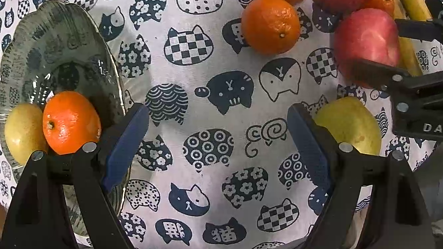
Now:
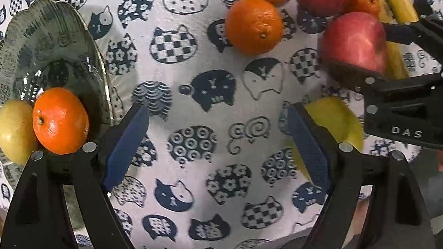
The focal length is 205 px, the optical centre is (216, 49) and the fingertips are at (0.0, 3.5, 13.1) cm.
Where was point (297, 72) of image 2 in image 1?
[314, 72]
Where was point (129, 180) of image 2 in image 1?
[143, 185]
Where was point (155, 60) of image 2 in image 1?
[169, 62]
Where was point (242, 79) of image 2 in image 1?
[260, 80]
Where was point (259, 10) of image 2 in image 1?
[276, 9]
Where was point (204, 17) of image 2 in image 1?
[219, 17]
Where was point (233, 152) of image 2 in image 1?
[250, 155]
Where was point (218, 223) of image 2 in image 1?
[233, 226]
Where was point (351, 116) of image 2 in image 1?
[368, 115]
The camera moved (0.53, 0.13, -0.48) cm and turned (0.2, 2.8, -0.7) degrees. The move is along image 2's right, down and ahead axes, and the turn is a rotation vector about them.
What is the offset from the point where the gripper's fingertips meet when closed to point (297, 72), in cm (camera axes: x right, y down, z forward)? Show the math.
Same point in image 1: (314, 72)
Lens distortion: too large to triangulate
Estimated depth ≈ 19.0 cm
Right of the camera ≈ 8.0 cm
Down from the camera ≈ 2.2 cm
Offset = (right, down, depth) - fingertips = (8.0, 2.2, 19.0) - (0.0, 3.5, 13.1) = (8.0, -1.3, 5.9) cm
Between the fingers? no
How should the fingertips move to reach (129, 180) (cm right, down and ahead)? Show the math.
Same point in image 1: (143, 185)
Lens distortion: too large to triangulate
Estimated depth ≈ 15.6 cm
Right of the camera ≈ -8.5 cm
Down from the camera ≈ 12.8 cm
Offset = (right, down, depth) - fingertips = (-8.5, 12.8, 15.6) - (0.0, 3.5, 13.1) = (-8.5, 9.3, 2.5) cm
Between the fingers? no
